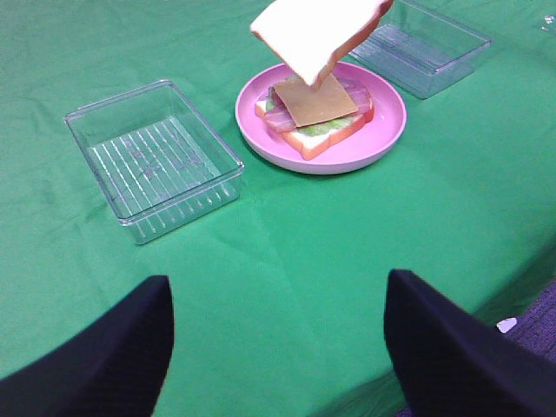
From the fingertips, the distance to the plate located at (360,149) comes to 42.0 cm.
